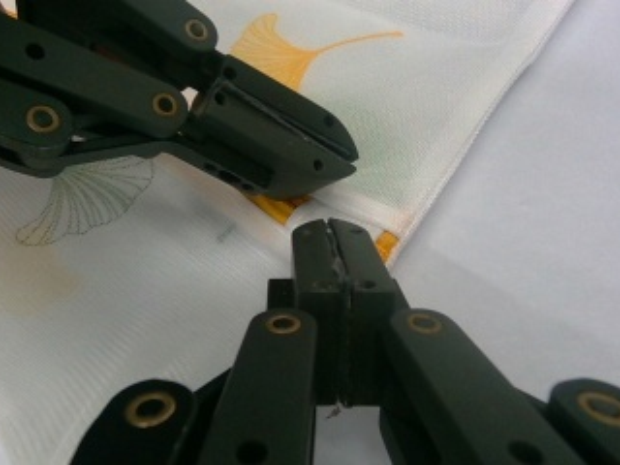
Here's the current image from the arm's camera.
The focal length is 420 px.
> If you stretched a string from the spot at pixel (274, 90) straight to the spot at pixel (111, 39), how long would it be, in inches?
1.5 inches
> Tell me which of the spot at pixel (367, 208) and the spot at pixel (208, 28) sits nearer to the lens.
the spot at pixel (208, 28)
> What distance separates the spot at pixel (357, 446) from the camera, in inches?
3.7 inches
> Depth of the spot at pixel (99, 299) from the viewer, in inches?
4.9 inches
> What's the depth to the spot at pixel (111, 39), in inches?
3.6 inches
